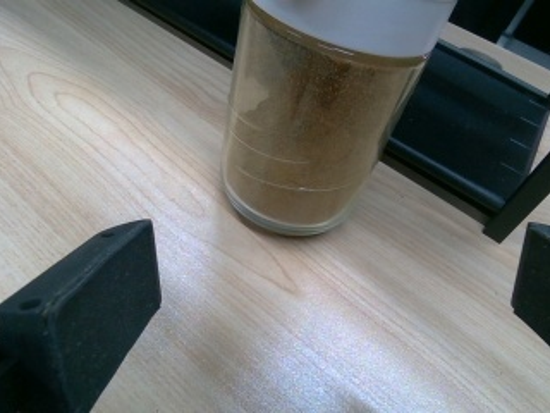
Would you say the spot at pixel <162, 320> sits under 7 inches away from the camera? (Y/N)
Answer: Y
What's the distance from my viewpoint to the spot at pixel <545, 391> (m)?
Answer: 0.097 metres
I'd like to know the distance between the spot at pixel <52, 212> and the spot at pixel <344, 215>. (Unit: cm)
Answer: 8.3 centimetres
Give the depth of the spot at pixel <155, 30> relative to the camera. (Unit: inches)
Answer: 7.5 inches
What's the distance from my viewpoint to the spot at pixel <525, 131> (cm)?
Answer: 18.2 centimetres
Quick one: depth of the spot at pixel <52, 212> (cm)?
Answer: 10.6 centimetres
